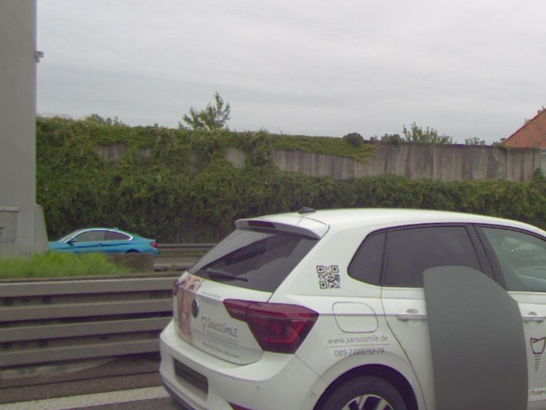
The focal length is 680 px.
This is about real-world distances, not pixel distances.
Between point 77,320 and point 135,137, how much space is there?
3412 cm

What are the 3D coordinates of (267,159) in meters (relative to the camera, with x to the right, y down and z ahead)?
(-0.23, -2.40, 37.22)

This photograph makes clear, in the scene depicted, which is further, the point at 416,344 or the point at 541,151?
the point at 541,151

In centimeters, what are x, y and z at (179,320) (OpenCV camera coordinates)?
(-41, 49, 304)

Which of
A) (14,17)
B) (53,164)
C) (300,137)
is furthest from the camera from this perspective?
(300,137)

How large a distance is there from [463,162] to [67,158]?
22539mm

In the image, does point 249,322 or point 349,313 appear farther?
point 349,313

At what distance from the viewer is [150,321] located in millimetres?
2985

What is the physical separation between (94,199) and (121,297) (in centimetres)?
53

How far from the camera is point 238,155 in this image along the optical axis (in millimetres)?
37601

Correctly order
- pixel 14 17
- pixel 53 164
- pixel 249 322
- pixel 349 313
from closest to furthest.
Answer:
1. pixel 249 322
2. pixel 349 313
3. pixel 14 17
4. pixel 53 164

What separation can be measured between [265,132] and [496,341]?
33.9 metres

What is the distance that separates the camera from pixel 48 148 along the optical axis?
34705mm

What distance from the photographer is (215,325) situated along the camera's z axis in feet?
10.2

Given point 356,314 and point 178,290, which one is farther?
point 356,314

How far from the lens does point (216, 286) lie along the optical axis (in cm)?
314

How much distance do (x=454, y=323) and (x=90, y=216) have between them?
6.77ft

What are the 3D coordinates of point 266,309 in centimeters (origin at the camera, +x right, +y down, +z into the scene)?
(-3, 48, 325)

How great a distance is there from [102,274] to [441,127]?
49.2 meters

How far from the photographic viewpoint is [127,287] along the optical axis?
9.83 ft

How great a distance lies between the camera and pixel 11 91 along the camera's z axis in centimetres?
766

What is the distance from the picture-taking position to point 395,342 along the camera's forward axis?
354 cm

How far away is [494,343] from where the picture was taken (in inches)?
153
